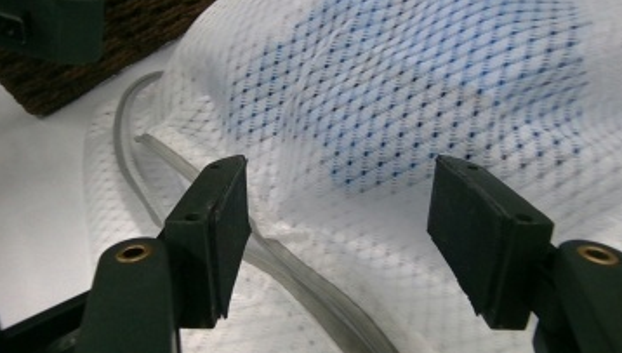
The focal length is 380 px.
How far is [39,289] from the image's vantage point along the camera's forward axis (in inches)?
6.95

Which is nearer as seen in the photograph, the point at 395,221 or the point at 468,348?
the point at 468,348

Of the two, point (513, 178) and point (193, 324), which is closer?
point (193, 324)

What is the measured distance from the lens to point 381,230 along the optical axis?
0.535 ft

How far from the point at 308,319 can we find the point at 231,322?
1.27 inches

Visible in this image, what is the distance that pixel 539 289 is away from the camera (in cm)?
7.1

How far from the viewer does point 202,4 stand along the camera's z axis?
0.28 metres

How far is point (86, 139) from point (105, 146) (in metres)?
0.02

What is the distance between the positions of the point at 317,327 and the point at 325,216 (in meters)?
0.05

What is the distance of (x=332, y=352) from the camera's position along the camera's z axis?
0.475 feet

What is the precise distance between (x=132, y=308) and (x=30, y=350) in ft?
0.08

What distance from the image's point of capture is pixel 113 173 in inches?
8.20

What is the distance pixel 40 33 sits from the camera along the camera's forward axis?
126 mm

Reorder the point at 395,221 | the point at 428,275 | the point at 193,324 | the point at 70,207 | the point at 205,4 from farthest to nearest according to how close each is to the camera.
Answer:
1. the point at 205,4
2. the point at 70,207
3. the point at 395,221
4. the point at 428,275
5. the point at 193,324

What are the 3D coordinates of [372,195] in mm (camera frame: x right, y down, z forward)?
(26, 8, 163)

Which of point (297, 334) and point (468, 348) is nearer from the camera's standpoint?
point (468, 348)

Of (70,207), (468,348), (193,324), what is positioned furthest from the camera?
(70,207)

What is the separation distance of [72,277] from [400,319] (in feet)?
0.50

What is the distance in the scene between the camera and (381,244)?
0.16 m

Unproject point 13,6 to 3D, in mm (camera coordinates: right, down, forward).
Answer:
(-98, -56, 121)

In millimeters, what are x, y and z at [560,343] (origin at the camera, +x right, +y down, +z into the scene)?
(43, 29, 66)

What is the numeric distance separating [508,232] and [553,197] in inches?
3.58

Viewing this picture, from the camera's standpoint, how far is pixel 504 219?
0.07 m
